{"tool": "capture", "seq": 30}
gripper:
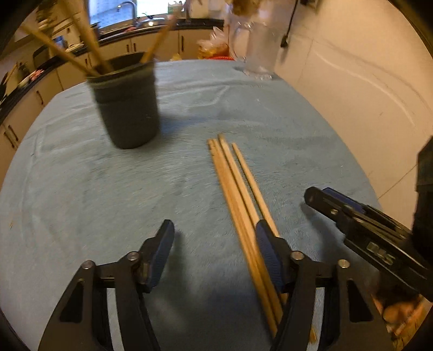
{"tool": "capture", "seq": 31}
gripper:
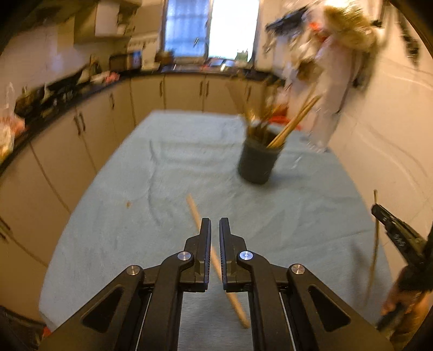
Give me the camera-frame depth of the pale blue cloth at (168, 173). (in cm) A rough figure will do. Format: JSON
{"answer_cm": 34}
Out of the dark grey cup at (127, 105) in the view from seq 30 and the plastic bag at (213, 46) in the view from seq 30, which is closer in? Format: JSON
{"answer": "dark grey cup"}
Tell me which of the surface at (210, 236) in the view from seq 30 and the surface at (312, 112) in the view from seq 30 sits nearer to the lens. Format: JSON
{"answer": "surface at (210, 236) in the view from seq 30"}
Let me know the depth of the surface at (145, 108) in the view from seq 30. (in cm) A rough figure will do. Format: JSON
{"answer_cm": 16}
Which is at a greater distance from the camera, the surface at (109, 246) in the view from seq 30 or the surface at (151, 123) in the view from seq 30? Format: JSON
{"answer": "surface at (151, 123) in the view from seq 30"}
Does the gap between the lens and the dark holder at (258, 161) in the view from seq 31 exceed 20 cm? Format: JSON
{"answer": true}
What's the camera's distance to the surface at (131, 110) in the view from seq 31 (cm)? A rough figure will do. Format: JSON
{"answer_cm": 143}
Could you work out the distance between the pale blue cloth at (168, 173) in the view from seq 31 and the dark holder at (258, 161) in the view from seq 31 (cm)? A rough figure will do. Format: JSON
{"answer_cm": 19}
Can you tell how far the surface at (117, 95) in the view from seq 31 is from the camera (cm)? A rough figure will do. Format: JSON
{"answer_cm": 111}
